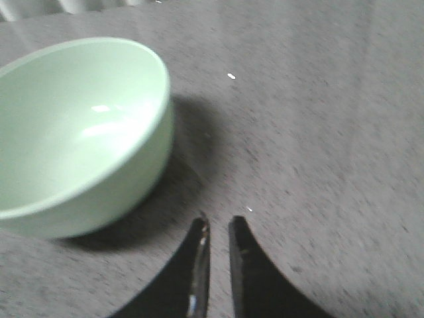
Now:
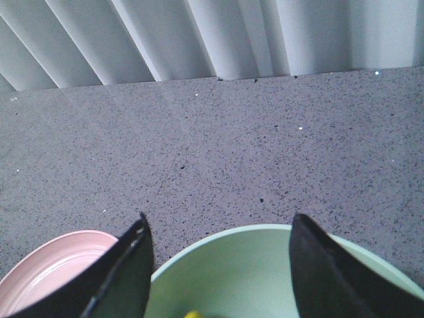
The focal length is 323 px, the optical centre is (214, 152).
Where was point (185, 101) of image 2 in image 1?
[39, 31]
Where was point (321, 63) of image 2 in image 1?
out of view
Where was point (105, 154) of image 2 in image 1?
out of view
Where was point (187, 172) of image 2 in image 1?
hidden
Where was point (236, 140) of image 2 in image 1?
hidden
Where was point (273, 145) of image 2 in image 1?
hidden
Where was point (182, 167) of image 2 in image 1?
hidden
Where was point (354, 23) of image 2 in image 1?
out of view
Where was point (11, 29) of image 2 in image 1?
out of view
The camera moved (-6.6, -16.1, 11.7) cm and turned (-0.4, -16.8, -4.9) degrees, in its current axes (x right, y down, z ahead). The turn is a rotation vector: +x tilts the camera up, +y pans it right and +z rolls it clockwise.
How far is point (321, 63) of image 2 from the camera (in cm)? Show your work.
Match in image 1: out of view, so can't triangulate
Depth by eye ≈ 48.6 cm
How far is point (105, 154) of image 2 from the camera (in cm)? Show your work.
Match in image 1: out of view, so can't triangulate
Depth by eye ≈ 52.6 cm
